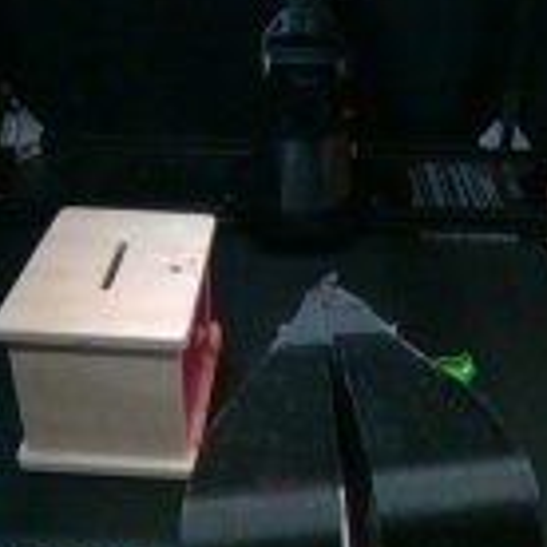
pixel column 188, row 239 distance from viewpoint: 56.3 centimetres
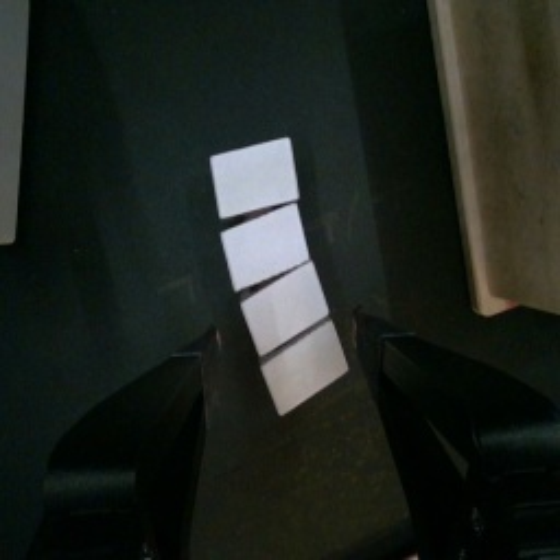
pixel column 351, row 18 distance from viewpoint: 19.8 centimetres
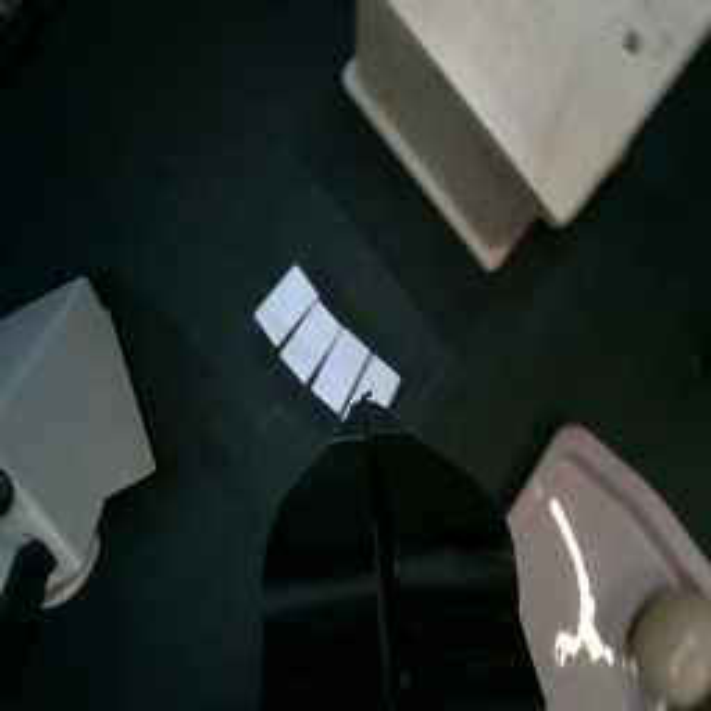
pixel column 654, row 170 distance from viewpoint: 32.0 centimetres
